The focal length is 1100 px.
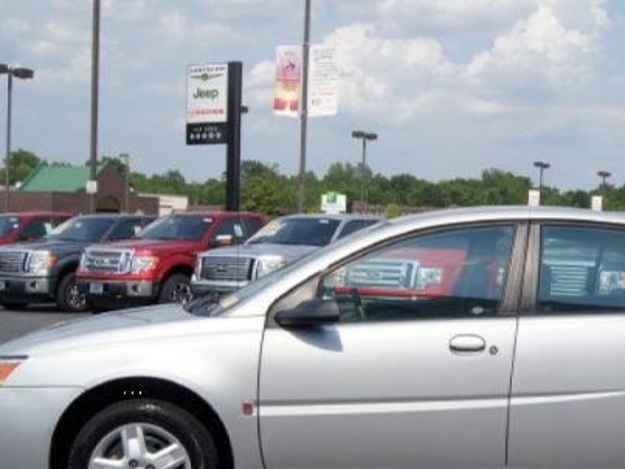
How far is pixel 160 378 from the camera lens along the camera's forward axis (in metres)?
5.34

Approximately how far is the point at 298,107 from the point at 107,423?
2313cm

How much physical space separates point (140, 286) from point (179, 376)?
12.7 metres

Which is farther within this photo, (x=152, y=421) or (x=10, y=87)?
(x=10, y=87)

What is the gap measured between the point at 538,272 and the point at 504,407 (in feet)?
2.31

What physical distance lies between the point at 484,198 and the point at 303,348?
167ft

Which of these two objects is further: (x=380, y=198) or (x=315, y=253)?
(x=380, y=198)

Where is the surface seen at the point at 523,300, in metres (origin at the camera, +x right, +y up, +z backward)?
(1.04, -0.32, -5.35)

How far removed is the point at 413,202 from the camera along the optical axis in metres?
73.9

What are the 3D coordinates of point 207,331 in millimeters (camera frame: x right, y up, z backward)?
(-508, -472, -5416)

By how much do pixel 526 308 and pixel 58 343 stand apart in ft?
7.55

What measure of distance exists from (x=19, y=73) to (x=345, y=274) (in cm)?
4302

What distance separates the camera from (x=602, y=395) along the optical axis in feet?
17.1

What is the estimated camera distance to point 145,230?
65.2 ft

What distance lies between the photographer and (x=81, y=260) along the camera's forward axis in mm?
19456

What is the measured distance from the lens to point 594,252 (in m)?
5.47

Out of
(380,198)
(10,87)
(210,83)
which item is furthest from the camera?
(380,198)

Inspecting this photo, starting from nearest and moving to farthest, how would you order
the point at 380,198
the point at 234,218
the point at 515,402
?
1. the point at 515,402
2. the point at 234,218
3. the point at 380,198

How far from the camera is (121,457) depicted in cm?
541

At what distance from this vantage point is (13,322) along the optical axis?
1796 centimetres

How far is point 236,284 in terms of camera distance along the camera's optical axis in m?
15.4

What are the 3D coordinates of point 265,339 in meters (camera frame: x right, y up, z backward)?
(-0.22, -0.50, -5.34)
